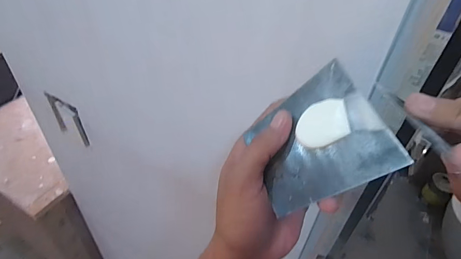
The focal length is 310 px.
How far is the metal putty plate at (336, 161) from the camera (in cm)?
24.0
